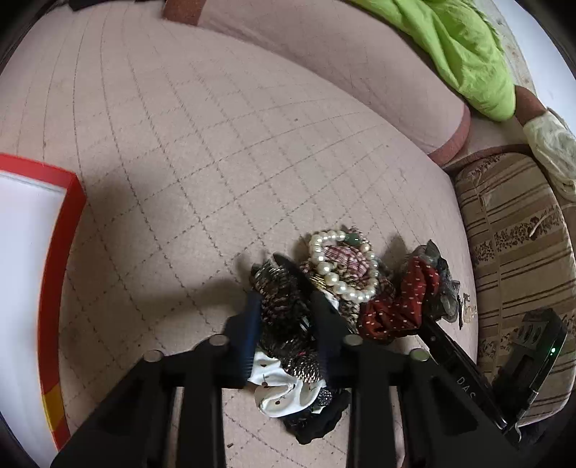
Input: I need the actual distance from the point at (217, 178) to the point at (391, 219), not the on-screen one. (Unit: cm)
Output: 21.5 cm
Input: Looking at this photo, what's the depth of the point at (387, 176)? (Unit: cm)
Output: 28.9 cm
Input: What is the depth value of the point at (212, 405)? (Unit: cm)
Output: 4.8 cm
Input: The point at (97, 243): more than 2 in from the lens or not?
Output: yes
